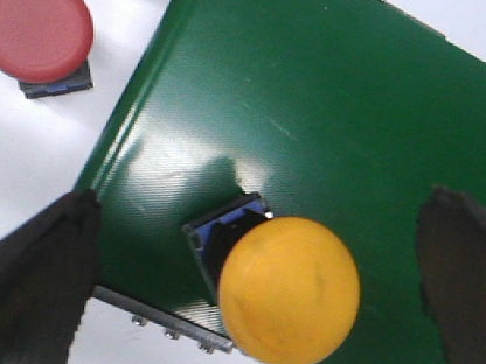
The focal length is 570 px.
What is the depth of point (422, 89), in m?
0.246
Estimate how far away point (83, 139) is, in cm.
27.4
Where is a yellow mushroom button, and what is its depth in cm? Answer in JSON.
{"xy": [289, 289], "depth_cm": 15.8}
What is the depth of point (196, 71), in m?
0.222
